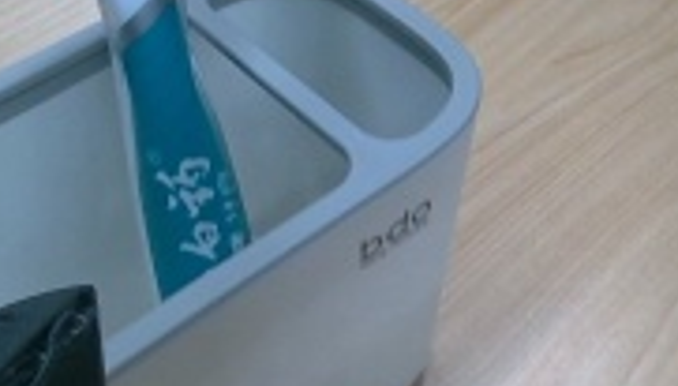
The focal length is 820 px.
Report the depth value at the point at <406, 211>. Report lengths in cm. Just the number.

16.7

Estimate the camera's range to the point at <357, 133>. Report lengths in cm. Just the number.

16.4

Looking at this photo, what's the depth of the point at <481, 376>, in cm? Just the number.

25.2

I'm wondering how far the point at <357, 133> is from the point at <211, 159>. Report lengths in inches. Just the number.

1.2

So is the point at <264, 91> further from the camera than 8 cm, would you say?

yes

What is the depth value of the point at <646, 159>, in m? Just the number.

0.313

